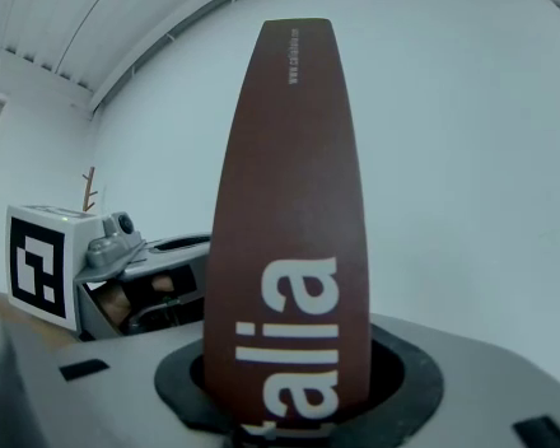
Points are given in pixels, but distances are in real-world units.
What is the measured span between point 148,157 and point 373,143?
119.1cm

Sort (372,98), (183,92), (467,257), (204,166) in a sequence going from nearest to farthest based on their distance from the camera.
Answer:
(467,257)
(372,98)
(204,166)
(183,92)

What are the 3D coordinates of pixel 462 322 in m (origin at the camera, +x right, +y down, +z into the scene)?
(0.496, 0.288, 0.368)

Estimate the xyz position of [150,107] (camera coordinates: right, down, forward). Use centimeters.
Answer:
(-95.0, -81.4, 112.0)

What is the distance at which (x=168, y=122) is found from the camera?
961 millimetres

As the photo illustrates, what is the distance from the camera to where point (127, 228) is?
0.151 meters

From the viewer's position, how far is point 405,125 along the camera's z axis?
46.6 cm

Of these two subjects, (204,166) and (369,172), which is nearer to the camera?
(369,172)

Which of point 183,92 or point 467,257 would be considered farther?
point 183,92

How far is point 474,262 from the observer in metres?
0.371

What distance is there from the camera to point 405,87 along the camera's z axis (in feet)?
1.522

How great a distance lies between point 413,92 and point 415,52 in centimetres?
20.6

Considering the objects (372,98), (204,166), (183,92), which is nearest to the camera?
(372,98)

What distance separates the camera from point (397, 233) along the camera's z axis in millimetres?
466

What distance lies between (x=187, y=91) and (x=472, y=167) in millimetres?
1374

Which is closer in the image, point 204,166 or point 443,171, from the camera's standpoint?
point 443,171

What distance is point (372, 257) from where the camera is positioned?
1.610 feet

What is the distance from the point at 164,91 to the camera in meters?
1.067

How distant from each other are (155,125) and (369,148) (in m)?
1.246

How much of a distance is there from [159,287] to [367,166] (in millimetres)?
556

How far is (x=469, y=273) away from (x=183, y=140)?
4.032ft

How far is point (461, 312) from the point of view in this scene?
374mm

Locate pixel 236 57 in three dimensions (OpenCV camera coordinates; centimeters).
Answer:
(-24.8, -85.3, 79.1)
